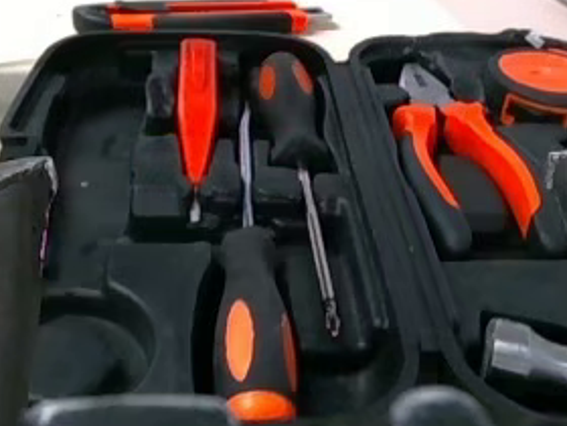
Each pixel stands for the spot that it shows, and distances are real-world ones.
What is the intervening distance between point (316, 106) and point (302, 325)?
13.8cm

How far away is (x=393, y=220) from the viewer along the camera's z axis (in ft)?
0.966

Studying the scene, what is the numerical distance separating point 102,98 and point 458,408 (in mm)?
345

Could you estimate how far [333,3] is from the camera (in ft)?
1.762

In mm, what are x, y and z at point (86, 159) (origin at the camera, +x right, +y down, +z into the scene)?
(-84, -24, 337)

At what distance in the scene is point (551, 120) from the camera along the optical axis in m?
0.371

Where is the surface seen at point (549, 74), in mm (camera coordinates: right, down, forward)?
(129, -68, 390)

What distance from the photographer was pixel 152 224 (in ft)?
0.974

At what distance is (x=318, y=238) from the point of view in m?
0.290

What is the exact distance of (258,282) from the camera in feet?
0.872

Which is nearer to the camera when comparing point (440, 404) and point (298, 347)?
point (440, 404)

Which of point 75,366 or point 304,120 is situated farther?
point 304,120

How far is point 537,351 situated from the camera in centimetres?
25.3

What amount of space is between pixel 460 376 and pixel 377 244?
58 millimetres

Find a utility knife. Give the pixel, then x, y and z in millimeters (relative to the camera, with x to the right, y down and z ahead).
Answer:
(199, 13), at (-48, -115, 450)

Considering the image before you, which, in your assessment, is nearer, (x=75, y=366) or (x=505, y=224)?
(x=75, y=366)

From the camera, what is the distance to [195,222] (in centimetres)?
30.0

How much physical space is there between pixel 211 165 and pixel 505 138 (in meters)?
0.129
